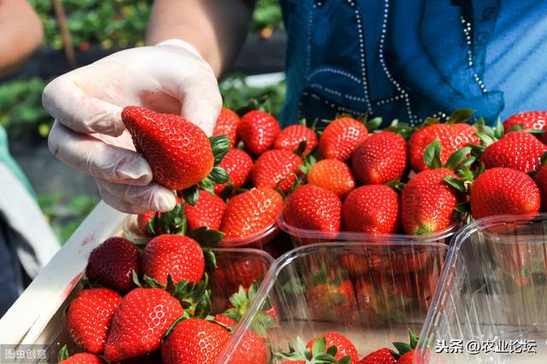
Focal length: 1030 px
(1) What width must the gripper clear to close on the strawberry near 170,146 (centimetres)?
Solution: roughly 3.5 centimeters
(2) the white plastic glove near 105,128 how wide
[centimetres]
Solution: roughly 9.8 centimeters
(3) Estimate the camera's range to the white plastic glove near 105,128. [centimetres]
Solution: roughly 58.7 centimeters
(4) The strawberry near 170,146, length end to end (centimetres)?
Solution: roughly 5.8 centimeters
